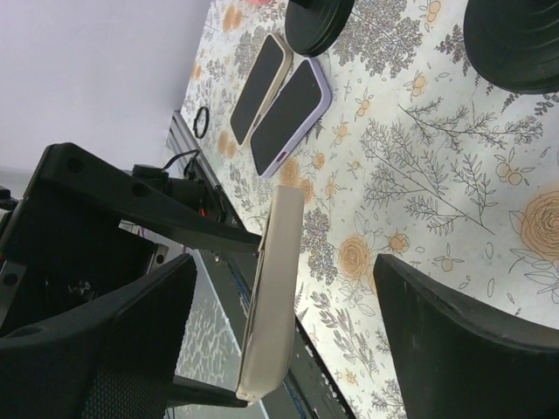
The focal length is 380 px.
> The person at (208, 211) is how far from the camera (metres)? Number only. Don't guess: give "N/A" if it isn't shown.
N/A
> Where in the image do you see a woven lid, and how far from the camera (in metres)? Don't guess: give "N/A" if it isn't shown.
N/A
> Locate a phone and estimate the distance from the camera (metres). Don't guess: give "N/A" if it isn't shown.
(273, 288), 0.123 metres
